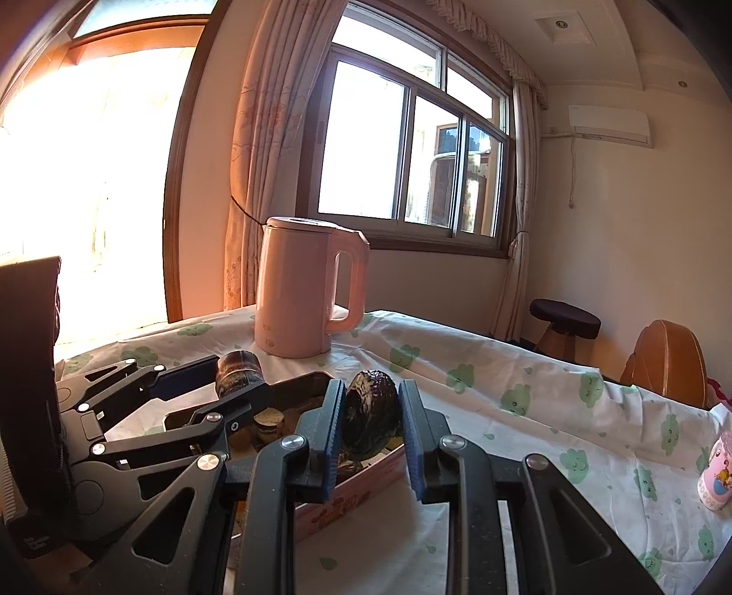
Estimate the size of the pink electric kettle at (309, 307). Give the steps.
Real span ≈ 21.8 cm
Edge pixels: (305, 357), (318, 220)
Span in the image = sqrt((318 - 305)^2 + (357 - 220)^2) = 138 px
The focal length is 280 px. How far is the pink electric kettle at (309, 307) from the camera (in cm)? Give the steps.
Depth = focal length * real span / span in the image = 280 * 21.8 / 138 = 44.2 cm
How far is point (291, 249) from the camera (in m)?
0.398
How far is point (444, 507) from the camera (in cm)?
20.2
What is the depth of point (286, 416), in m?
0.302
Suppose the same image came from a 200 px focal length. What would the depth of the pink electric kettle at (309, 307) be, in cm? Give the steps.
Depth = focal length * real span / span in the image = 200 * 21.8 / 138 = 31.6 cm
